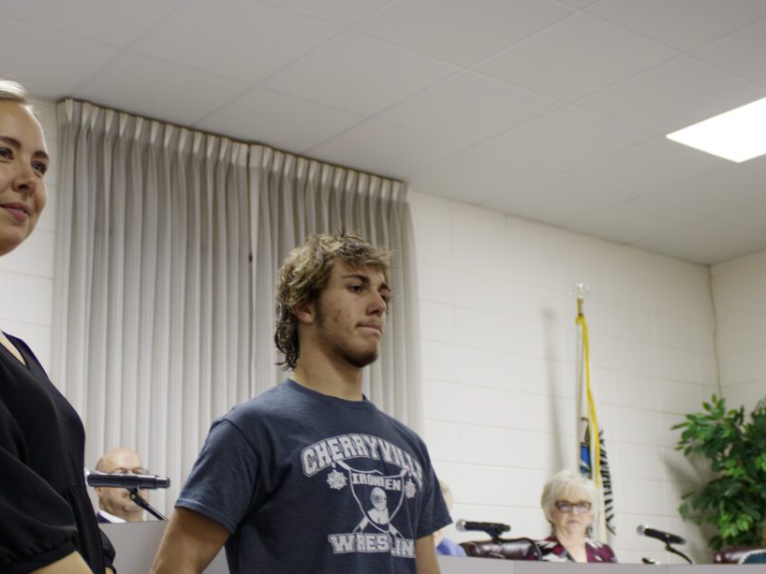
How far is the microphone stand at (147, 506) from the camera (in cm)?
233.2
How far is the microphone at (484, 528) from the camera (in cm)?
361.7
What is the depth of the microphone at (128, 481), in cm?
203.5
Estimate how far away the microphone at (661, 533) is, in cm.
355.3
